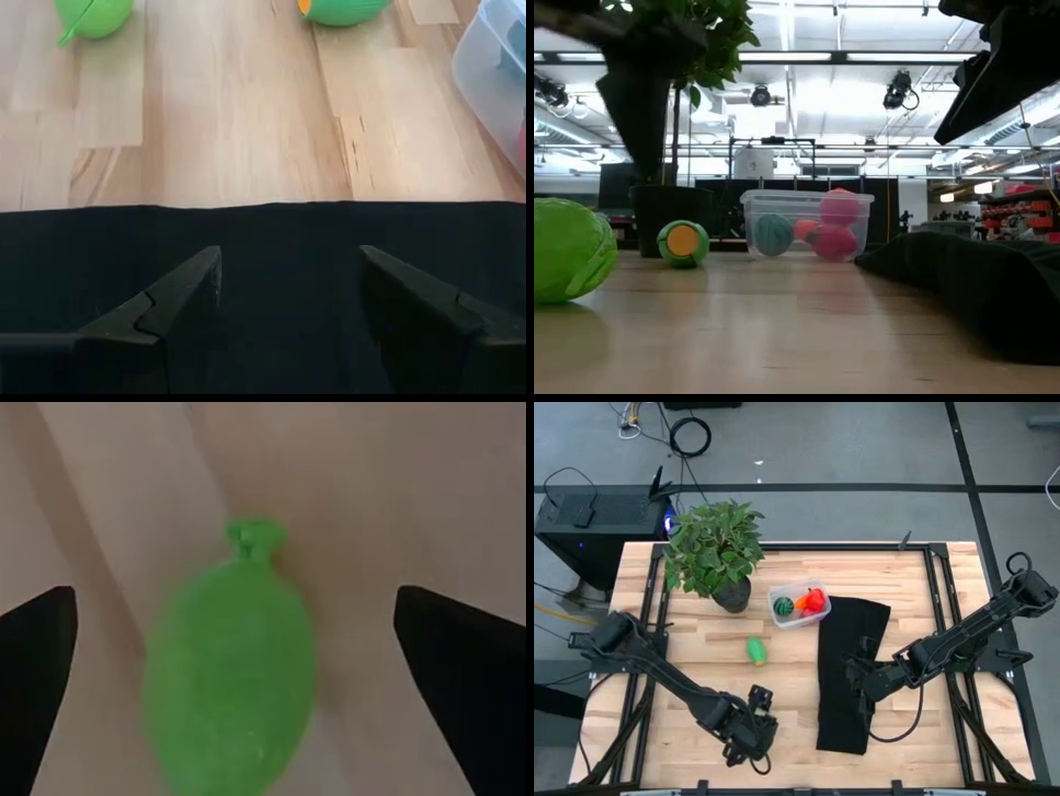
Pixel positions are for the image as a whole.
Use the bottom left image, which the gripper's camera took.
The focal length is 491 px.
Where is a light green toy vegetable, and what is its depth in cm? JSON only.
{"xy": [228, 668], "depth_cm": 13.7}
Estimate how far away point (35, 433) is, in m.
0.177
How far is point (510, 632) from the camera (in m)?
0.079
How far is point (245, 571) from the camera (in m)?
0.148
